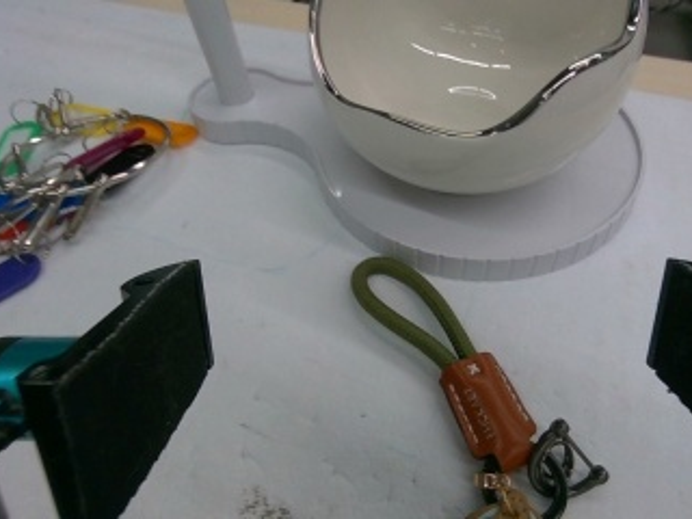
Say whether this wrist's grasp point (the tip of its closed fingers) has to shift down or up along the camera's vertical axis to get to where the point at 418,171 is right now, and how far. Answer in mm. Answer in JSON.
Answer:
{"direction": "up", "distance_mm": 41}

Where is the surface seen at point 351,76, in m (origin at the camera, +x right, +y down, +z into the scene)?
(0.003, -0.084, 0.216)

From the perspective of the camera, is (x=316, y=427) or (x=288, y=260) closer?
(x=316, y=427)

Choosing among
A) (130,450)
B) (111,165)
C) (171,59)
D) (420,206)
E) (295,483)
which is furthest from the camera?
(171,59)

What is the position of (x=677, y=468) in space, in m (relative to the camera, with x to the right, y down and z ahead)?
(0.114, 0.072, 0.153)

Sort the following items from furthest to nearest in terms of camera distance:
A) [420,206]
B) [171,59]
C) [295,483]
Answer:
[171,59] → [420,206] → [295,483]

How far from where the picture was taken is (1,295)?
0.226 metres

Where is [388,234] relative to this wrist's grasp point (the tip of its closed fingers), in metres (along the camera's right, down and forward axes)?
(0.003, -0.018, 0.100)

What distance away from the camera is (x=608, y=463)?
0.513 feet

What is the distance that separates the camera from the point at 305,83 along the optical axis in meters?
0.288

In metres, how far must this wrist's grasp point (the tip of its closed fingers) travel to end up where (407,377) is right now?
0.083

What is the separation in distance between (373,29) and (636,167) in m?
0.146

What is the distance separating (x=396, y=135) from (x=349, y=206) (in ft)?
0.200

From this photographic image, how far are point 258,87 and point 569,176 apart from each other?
0.616ft

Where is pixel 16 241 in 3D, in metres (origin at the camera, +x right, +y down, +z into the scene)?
(-0.155, -0.009, 0.232)

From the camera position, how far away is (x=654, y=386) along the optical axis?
0.170 meters

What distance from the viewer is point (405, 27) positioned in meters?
0.232

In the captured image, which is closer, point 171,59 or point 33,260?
point 33,260

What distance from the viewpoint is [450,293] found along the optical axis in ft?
0.673

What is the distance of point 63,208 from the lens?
0.788ft

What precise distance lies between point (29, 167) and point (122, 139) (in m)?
0.064

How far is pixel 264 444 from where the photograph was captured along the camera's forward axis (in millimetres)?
175

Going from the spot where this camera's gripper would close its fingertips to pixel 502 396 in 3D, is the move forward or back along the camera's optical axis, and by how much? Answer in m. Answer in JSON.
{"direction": "forward", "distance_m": 0.050}

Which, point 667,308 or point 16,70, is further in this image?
point 16,70

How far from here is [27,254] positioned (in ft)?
0.773

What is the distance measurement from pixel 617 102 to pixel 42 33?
0.426m

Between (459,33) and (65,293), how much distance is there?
0.229m
